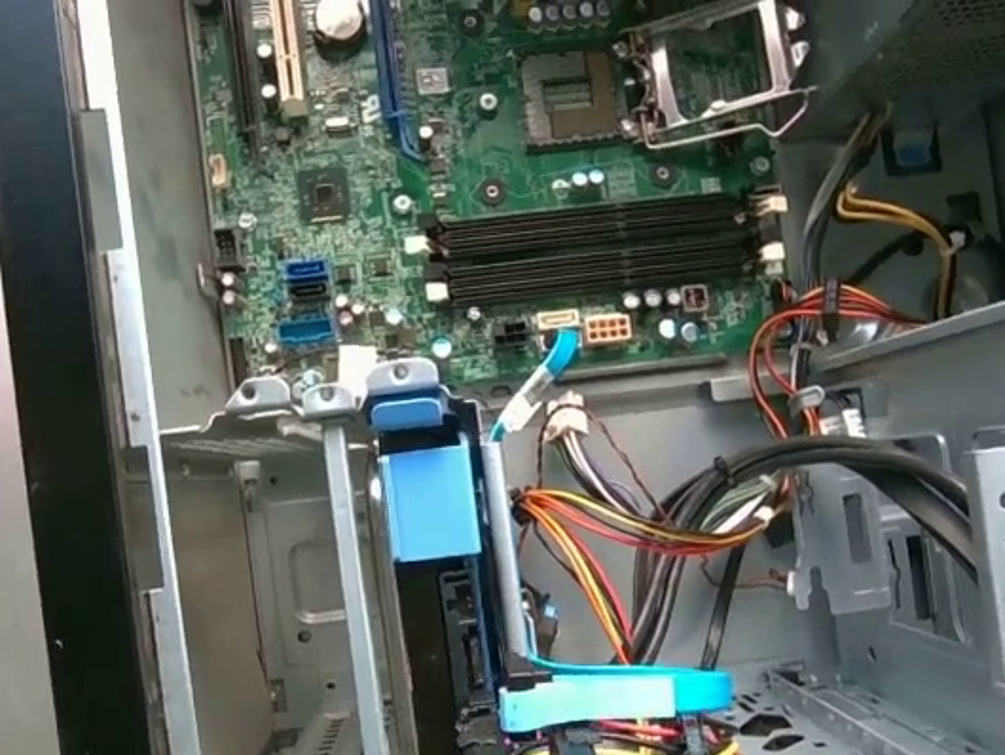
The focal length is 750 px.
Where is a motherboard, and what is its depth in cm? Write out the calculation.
Location: (437, 188)
Edges: (211, 194), (770, 194)
Size in the image = 770 - 211 = 559 px
Real size ≈ 23.7 cm
Distance from the camera = focal length · real size / size in the image = 750 · 23.7 / 559 = 31.8 cm
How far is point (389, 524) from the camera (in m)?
0.178
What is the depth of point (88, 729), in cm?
15.7
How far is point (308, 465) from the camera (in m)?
0.329
